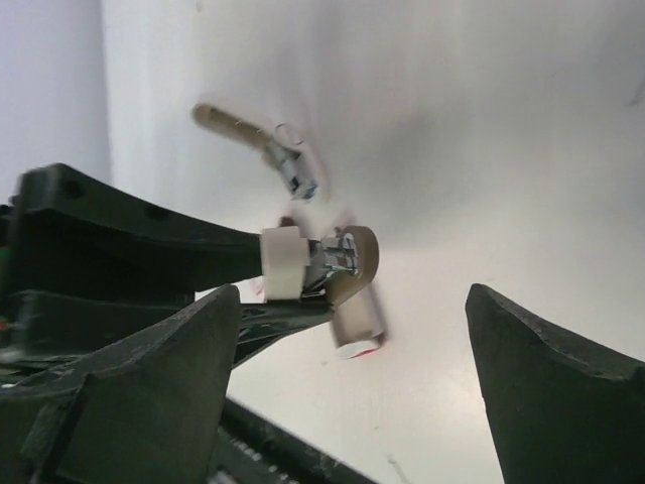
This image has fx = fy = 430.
the point at column 605, row 72 distance from viewpoint (inches):
6.2
Distance (the point at column 608, row 399, the point at column 14, row 128) (inches):
35.4
distance camera to the point at column 608, row 399 (inches):
2.5
deeper object, the point at column 86, row 446 vs the point at column 236, row 107:
point at column 236, row 107
farther item, the point at column 109, row 456 vs the point at column 14, row 128:
point at column 14, row 128
distance camera to the point at column 126, row 448 (inches):
3.1
